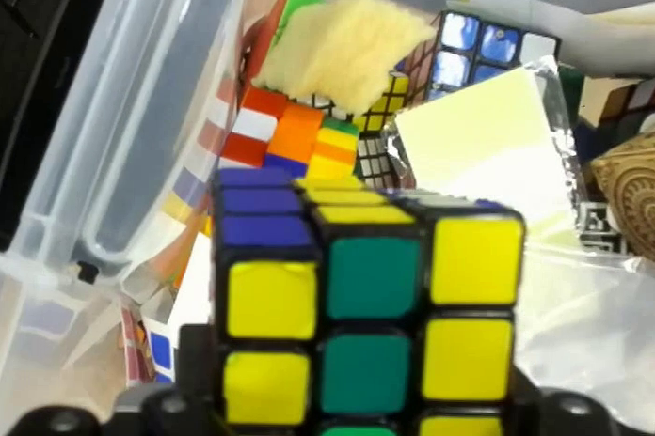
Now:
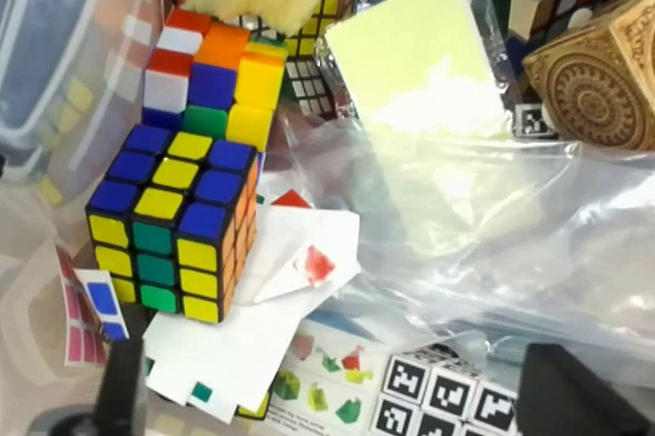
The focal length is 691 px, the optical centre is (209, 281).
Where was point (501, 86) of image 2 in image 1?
[568, 186]
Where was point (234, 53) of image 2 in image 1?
[307, 142]
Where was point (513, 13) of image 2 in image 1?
[583, 100]
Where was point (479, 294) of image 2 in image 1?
hidden
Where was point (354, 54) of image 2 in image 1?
[422, 142]
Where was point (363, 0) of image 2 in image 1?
[436, 87]
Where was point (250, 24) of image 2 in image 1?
[321, 103]
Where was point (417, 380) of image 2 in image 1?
out of view
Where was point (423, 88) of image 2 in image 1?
[488, 180]
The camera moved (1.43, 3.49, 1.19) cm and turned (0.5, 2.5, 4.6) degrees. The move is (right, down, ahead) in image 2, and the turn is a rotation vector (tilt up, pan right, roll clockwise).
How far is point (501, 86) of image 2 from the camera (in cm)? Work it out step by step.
Match in image 1: (568, 186)
Lens distortion: small
Without the rotation = (568, 186) rotated by (-0.5, -2.5, -4.6) degrees = (522, 167)
Disparity in y = 167 − 86 = 81 px
Pixels from centre = 167 − 281 = -114 px
Depth = (focal length × move down − pixels from centre × move ahead) ÷ disparity = (691 × 3.49 − (-114) × 1.19) ÷ 81 = (2411.59 − (-135.66)) ÷ 81 = 2547.25 ÷ 81 = 31.4 cm
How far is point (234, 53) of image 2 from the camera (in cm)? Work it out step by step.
Match in image 1: (307, 142)
Lens distortion: small
Without the rotation = (307, 142) rotated by (-0.5, -2.5, -4.6) degrees = (265, 143)
Disparity in y = 143 − 53 = 90 px
Pixels from centre = 143 − 281 = -138 px
Depth = (focal length × move down − pixels from centre × move ahead) ÷ disparity = (691 × 3.49 − (-138) × 1.19) ÷ 90 = (2411.59 − (-164.22)) ÷ 90 = 2575.81 ÷ 90 = 28.6 cm
